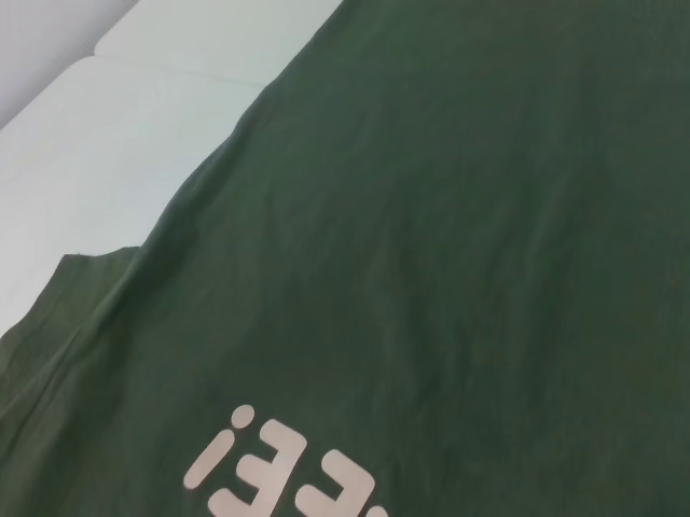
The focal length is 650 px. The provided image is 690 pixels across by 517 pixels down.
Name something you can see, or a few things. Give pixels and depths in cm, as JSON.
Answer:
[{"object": "lettering", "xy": [280, 486], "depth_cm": 32.6}, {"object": "shirt", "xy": [453, 215], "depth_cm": 39.0}]

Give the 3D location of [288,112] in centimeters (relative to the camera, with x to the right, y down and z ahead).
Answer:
(-5.0, -11.8, 51.8)

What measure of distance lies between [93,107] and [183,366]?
0.365 metres

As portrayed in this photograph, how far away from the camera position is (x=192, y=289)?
1.415 feet

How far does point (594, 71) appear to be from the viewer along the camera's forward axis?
1.371ft

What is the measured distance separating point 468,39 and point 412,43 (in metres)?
0.046

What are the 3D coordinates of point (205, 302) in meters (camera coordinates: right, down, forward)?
(-0.094, 0.026, 0.421)

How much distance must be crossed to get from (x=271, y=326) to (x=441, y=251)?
110 mm

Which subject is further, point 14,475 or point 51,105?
point 51,105

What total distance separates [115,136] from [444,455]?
439 mm

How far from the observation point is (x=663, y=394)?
284 mm

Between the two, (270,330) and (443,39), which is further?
(443,39)

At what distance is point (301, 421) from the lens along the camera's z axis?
13.54 inches

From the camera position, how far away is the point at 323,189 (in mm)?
448

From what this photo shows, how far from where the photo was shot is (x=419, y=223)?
39.5 cm

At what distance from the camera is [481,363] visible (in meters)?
0.324

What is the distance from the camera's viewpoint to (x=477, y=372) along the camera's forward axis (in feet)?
1.056

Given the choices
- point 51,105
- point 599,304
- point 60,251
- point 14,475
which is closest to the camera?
point 599,304
